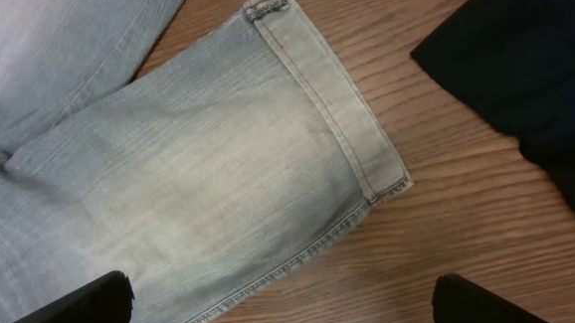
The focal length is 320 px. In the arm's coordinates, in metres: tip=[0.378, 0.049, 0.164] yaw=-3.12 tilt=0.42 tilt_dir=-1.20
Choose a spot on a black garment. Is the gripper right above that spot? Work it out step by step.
Black garment: pixel (510, 54)
Spot straight below the gripper: (314, 207)
Offset right in the image ~ 0.139 m
Offset up in the image ~ 0.114 m
Image right, in the arm's axes = (cos(yaw), sin(yaw)) = (cos(-3.12), sin(-3.12)) = (-1.000, -0.022)
Image up, in the arm's axes = (-sin(yaw), cos(yaw)) = (0.022, -1.000)
Move = offset right * image right + offset up * image up = 0.139 * (-1.000, -0.022) + 0.114 * (0.022, -1.000) = (-0.136, -0.117) m
Goal = tip + move = (0.378, 0.049) + (-0.136, -0.117) = (0.242, -0.068) m
Distance to move = sqrt((-0.136)**2 + (-0.117)**2) = 0.179 m
Lined up (within 0.02 m)? 0.179 >= 0.02, so no
